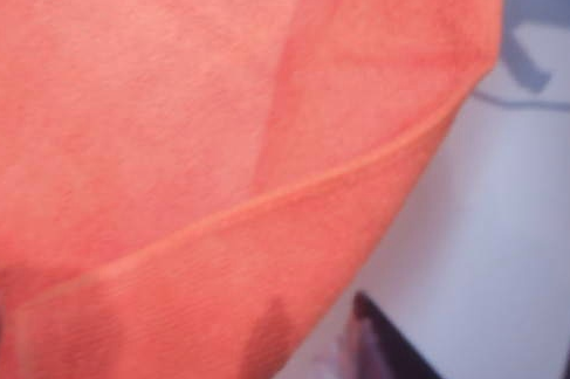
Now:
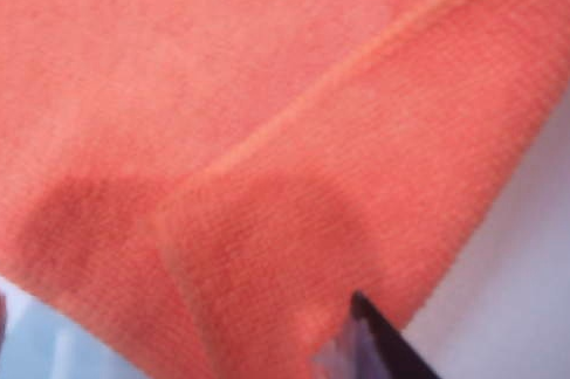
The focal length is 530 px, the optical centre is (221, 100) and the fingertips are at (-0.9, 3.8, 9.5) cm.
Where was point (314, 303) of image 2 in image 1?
out of view
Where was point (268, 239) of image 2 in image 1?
[116, 355]
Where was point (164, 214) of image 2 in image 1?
[26, 313]
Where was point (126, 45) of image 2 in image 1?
[24, 149]
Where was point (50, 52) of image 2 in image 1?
out of view
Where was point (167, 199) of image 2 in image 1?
[32, 302]
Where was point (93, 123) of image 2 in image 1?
out of view
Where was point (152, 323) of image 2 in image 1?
out of view
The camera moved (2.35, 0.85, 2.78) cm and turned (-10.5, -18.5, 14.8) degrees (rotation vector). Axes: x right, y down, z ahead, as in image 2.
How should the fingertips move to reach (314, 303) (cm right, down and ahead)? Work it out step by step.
Same point in image 1: out of view, so can't triangulate
Depth by eye ≈ 12.7 cm
Right of the camera = (x − centre x) × depth / focal length = (314 − 221) × 12.7 / 530 = 2.2 cm
Down from the camera = (y − centre y) × depth / focal length = (303 − 100) × 12.7 / 530 = 4.9 cm
From the fingertips = (right, down, depth) − fingertips = (2.2, 4.9, 12.7) − (-0.9, 3.8, 9.5) = (3.1, 1.1, 3.2) cm
If I closed now, would that point be between the fingertips? no
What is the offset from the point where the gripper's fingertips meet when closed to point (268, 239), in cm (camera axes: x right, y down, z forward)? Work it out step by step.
Same point in image 1: (116, 355)
Lens distortion: small
With the camera's turn undone = (116, 355) rotated by (10.5, 18.5, -14.8) degrees = (341, 241)
Parallax in x = 341 − 268 = 73 px
Pixels from centre = 341 − 221 = 120 px
Depth = (focal length × move right − pixels from centre × move ahead) / parallax = (530 × 2.35 − 120 × 2.78) / 73 = (1245.5 − 333.6) / 73 = 911.9 / 73 = 12.5 cm
Right of the camera = (x − centre x) × depth / focal length = (268 − 221) × 12.5 / 530 = 1.1 cm
Down from the camera = (y − centre y) × depth / focal length = (239 − 100) × 12.5 / 530 = 3.3 cm
From the fingertips = (right, down, depth) − fingertips = (1.1, 3.3, 12.5) − (-0.9, 3.8, 9.5) = (2.0, -0.5, 3.0) cm
If I closed now, would that point be between the fingertips? no
